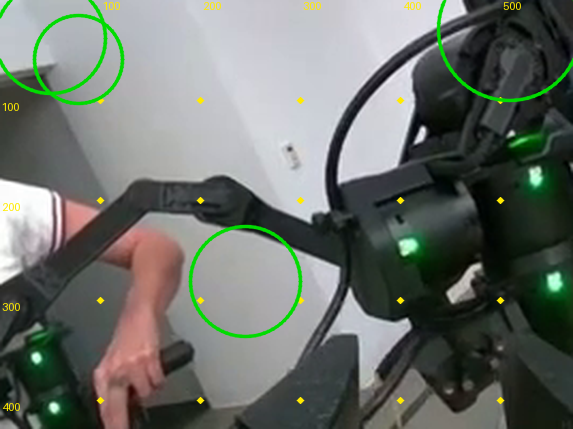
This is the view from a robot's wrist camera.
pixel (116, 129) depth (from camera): 3.70 metres
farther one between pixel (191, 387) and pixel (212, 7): pixel (191, 387)
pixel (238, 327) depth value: 3.76 metres
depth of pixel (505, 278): 0.37 metres
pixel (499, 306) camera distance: 0.37 metres
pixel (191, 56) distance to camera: 3.32 metres
